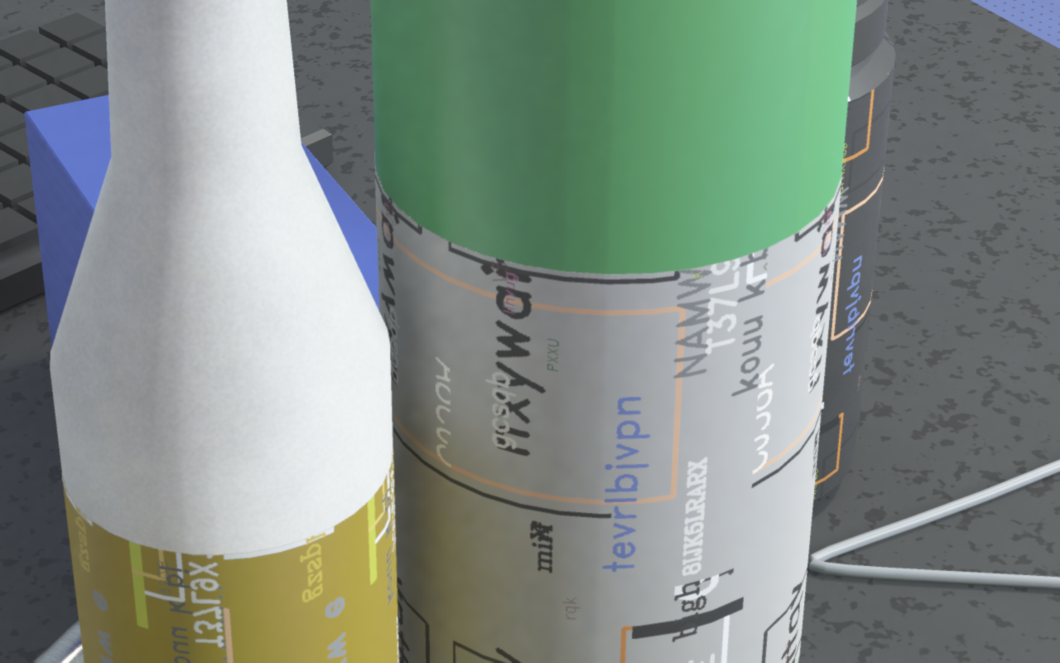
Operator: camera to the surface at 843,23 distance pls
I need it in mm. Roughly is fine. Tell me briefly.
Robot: Somewhere near 423 mm.
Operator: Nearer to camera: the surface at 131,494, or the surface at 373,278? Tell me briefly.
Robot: Looks like the surface at 131,494.
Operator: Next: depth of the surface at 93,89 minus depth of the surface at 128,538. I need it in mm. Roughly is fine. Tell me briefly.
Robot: It's 360 mm deeper.
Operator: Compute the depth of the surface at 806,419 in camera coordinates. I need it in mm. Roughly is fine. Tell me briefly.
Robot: Roughly 466 mm.
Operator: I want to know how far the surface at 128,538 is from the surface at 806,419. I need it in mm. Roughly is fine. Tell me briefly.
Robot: Best guess: 132 mm.
